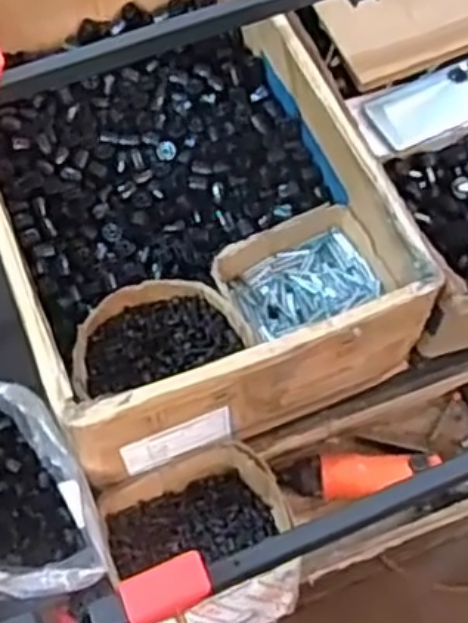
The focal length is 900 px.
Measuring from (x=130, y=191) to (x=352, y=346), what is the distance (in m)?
0.325

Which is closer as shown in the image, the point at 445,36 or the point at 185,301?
the point at 185,301

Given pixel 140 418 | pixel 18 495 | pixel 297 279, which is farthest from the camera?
pixel 297 279

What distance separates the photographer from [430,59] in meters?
0.979

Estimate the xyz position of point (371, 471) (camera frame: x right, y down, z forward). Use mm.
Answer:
(131, 151, 880)

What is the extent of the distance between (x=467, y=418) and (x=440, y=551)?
586 millimetres

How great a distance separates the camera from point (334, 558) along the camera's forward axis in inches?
33.53

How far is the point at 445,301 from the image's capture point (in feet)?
2.704

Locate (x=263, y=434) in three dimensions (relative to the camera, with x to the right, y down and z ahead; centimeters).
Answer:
(2.8, 11.7, 88.1)

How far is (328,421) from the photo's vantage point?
2.965 ft

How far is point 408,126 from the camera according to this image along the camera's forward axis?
0.959 meters

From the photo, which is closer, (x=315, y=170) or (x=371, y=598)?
(x=315, y=170)

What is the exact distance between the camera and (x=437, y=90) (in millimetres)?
979

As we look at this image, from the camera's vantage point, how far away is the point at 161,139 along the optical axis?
990mm

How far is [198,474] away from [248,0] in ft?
1.666

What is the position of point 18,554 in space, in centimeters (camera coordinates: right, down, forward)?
(-19.3, 21.6, 82.9)

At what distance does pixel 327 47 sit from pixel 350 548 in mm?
531

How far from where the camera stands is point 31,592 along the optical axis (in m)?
0.757

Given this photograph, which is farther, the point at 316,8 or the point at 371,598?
the point at 371,598

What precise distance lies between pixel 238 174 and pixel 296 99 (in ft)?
0.341

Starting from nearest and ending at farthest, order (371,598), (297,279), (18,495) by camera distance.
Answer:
(18,495), (297,279), (371,598)

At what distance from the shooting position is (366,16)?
98.1cm

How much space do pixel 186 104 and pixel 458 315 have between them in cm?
39.4
